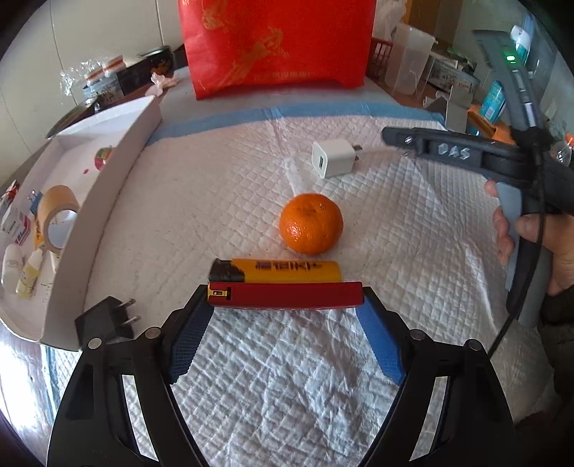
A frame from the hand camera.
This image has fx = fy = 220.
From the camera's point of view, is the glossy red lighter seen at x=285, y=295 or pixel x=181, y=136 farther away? Pixel x=181, y=136.
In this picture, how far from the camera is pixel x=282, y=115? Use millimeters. 238 millimeters.
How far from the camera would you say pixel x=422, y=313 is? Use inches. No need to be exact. 5 inches.
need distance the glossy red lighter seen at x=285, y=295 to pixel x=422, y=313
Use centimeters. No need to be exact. 10 centimeters.
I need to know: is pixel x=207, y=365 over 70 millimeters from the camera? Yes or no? Yes.
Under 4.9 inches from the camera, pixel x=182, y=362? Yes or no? Yes.
